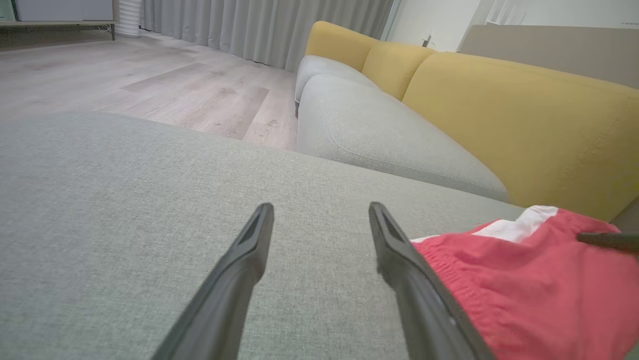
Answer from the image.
point (261,115) depth (from camera): 1.573 metres
farther object (point (198,275) | point (146,336)): point (198,275)
3D distance between point (146,336) and point (117,257): 0.059 metres
point (399,159) camera range: 0.586 metres
distance from camera to point (455,129): 1.019 metres
point (117,257) distance from viewpoint: 0.152 metres
point (283,227) z distance from camera: 0.214 metres
